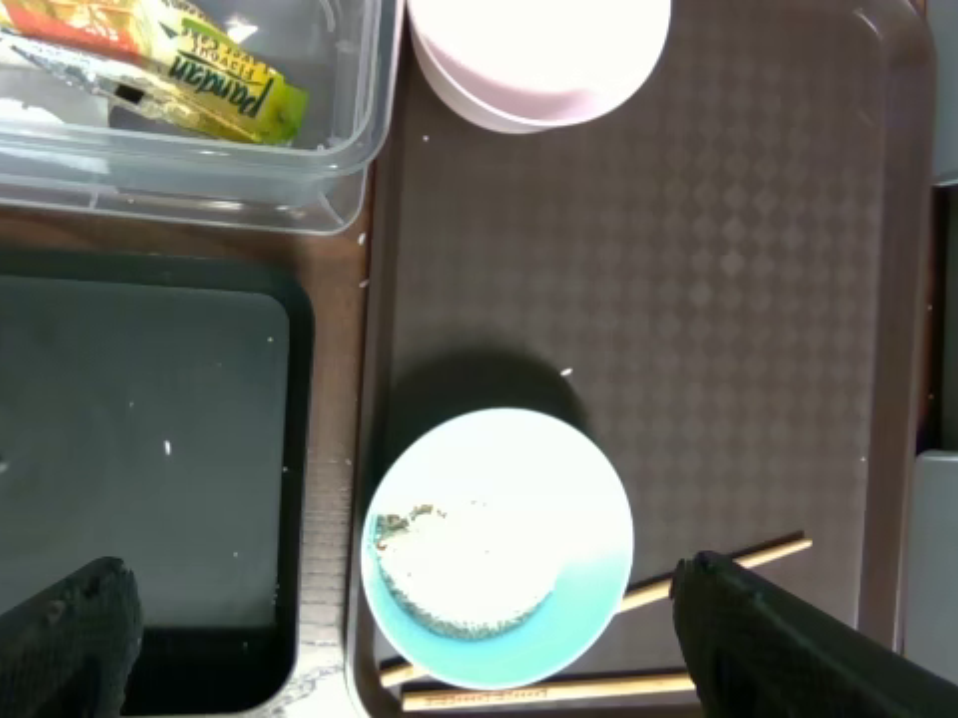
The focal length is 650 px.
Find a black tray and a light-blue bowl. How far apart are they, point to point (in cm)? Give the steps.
Black tray: pixel (98, 356), depth ~ 29.1 cm
Light-blue bowl: pixel (505, 455), depth ~ 30.7 cm
Gap in the image plane ~ 19.2 cm
Depth gap = 30.7 - 29.1 = 1.6 cm
Distance = sqrt(gap in the image plane**2 + depth gap**2) = sqrt(19.2**2 + 1.6**2) = 19.3 cm
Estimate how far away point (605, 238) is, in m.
0.332
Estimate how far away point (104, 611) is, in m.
0.090
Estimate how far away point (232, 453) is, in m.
0.301
